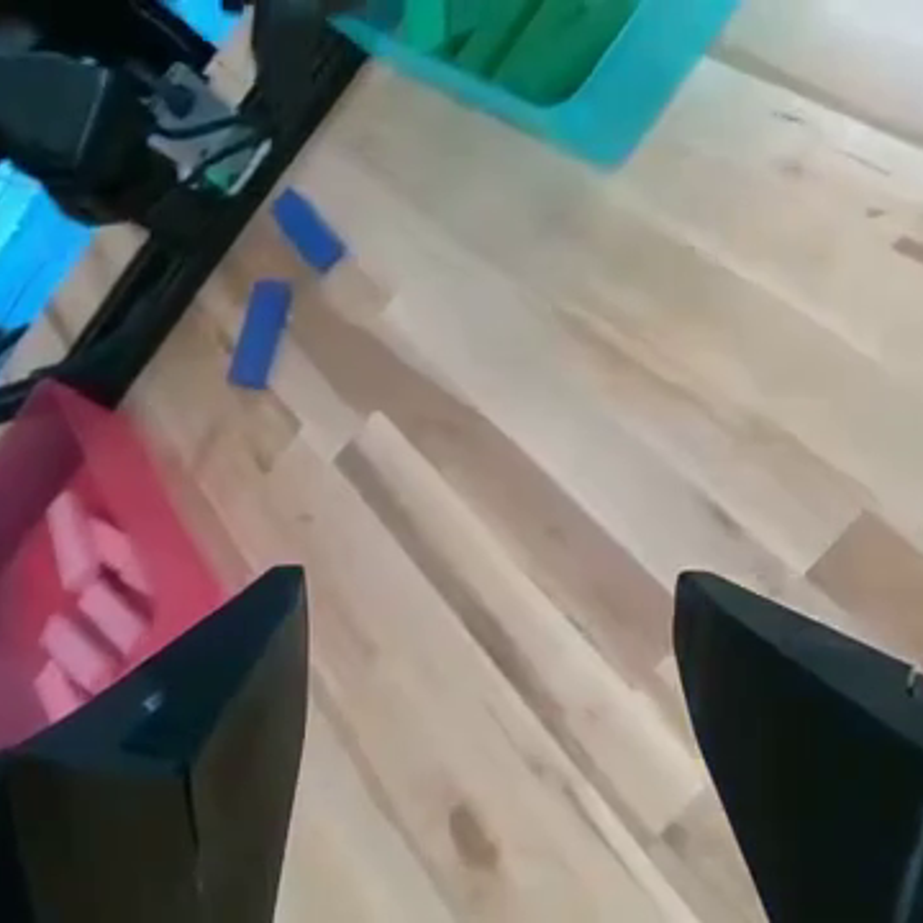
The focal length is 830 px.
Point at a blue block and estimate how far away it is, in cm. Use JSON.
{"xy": [270, 293], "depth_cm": 59.3}
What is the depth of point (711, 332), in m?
0.402
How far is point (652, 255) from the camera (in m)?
0.432
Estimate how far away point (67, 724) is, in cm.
6.5
